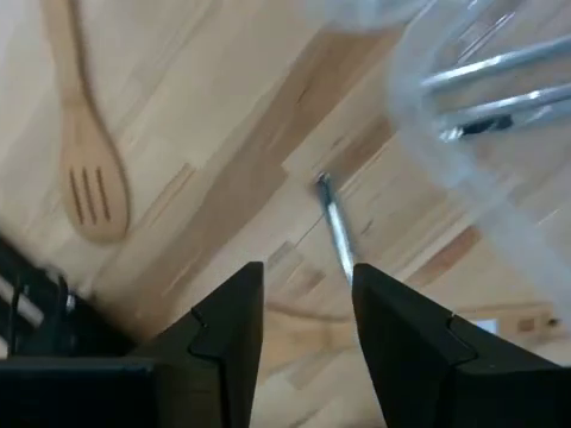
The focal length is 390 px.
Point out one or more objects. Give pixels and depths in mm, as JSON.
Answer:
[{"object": "silver utensil", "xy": [336, 232], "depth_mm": 311}, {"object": "slotted wooden spoon", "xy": [82, 142], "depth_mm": 316}]

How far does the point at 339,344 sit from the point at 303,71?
225mm

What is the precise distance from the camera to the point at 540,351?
317 millimetres

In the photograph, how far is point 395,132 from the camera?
291 millimetres

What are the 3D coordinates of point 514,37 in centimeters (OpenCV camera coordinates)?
(15.9, -12.3, 27.2)

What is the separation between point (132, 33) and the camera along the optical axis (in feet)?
0.948

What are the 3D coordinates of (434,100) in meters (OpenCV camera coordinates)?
(0.109, -0.083, 0.285)

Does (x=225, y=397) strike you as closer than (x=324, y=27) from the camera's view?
Yes

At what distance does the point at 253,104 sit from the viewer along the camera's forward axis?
298 mm

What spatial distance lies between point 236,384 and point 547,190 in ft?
1.017

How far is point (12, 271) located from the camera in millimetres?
345

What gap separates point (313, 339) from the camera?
33.6 centimetres

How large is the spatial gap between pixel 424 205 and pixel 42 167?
32.1cm

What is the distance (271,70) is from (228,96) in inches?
1.51

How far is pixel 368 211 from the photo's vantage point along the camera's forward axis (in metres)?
0.304

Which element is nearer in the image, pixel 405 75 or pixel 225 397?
pixel 225 397

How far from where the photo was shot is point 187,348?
60 mm
